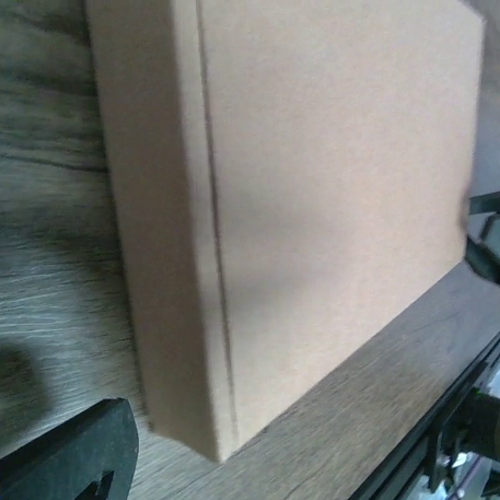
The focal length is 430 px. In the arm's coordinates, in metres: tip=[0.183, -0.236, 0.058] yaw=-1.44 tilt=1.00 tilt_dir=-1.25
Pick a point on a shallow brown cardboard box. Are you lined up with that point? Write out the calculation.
Shallow brown cardboard box: at (291, 137)
Spot straight below the gripper: (245, 394)
Offset right in the picture ≈ 0.020 m
Offset up in the picture ≈ 0.061 m
Picture right, in the arm's axes = (cos(yaw), sin(yaw)) = (cos(-1.44), sin(-1.44)) = (0.130, -0.991)
Picture up, in the arm's axes = (-sin(yaw), cos(yaw)) = (0.991, 0.130)
Move = offset right × picture right + offset up × picture up = 0.020 × (0.130, -0.991) + 0.061 × (0.991, 0.130) = (0.063, -0.012) m
Goal = tip + move = (0.183, -0.236) + (0.063, -0.012) = (0.246, -0.248) m
Length of the move = √(0.063² + (-0.012)²) = 0.064 m
Lined up (within 0.02 m)? 0.064 ≥ 0.02, so no
